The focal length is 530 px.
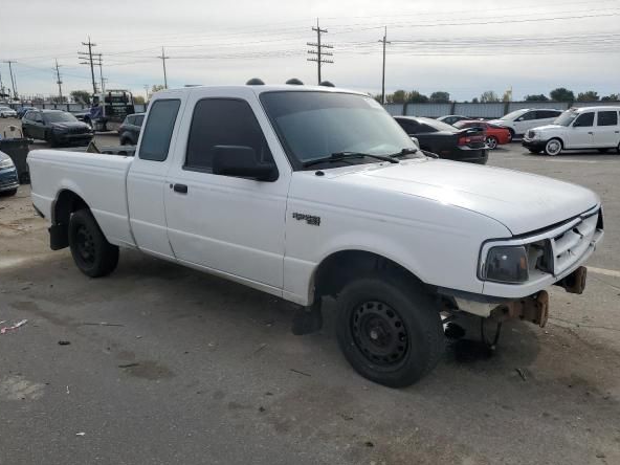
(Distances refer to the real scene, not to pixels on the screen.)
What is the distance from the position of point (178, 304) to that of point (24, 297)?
163 centimetres

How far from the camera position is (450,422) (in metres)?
3.14

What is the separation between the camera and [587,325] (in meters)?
4.43

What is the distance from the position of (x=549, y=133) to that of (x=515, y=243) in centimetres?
1865

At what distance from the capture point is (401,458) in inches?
111

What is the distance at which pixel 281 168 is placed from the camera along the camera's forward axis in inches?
147

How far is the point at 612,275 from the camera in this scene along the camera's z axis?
222 inches

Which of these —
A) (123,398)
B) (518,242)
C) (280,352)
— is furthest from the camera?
(280,352)

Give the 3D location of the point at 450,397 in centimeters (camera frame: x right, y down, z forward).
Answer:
(91, 106, 340)

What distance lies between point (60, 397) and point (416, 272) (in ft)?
8.00

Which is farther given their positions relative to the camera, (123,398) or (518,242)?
(123,398)

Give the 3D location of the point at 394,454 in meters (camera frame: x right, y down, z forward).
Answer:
(0.46, 1.20, 2.86)

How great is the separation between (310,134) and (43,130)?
24.8m

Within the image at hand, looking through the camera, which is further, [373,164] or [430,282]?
[373,164]

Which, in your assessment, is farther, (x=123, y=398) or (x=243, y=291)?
(x=243, y=291)

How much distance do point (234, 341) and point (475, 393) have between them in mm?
1904

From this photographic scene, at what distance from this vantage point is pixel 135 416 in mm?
3265

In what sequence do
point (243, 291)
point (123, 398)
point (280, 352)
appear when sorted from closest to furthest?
point (123, 398) < point (280, 352) < point (243, 291)

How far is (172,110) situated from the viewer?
4.67 meters

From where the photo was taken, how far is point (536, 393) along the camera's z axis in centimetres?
343

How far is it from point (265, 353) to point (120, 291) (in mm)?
2165

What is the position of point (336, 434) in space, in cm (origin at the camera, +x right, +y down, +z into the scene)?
(15, 116, 305)

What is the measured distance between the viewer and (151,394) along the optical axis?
3.52 m
